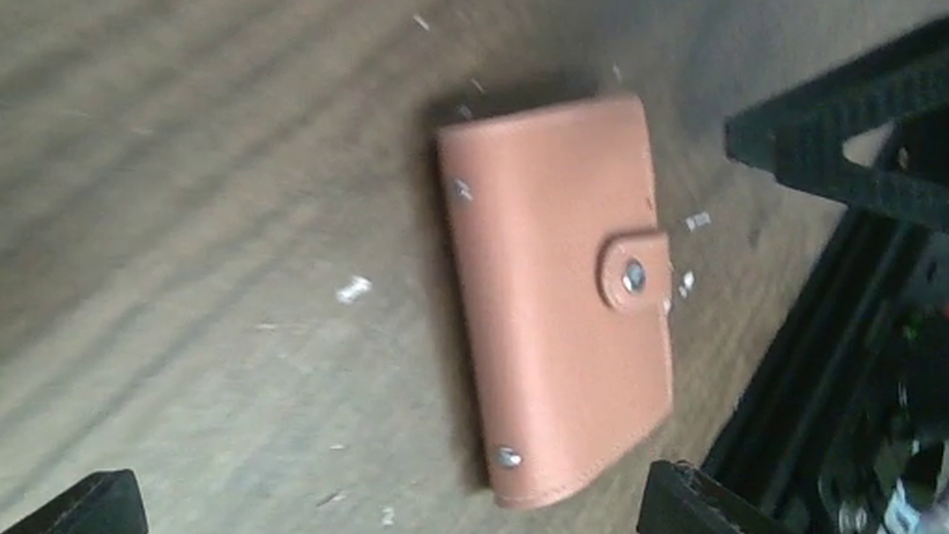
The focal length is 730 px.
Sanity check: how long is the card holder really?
It comes to about 0.106 m.
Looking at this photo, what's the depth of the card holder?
Depth: 0.198 m.
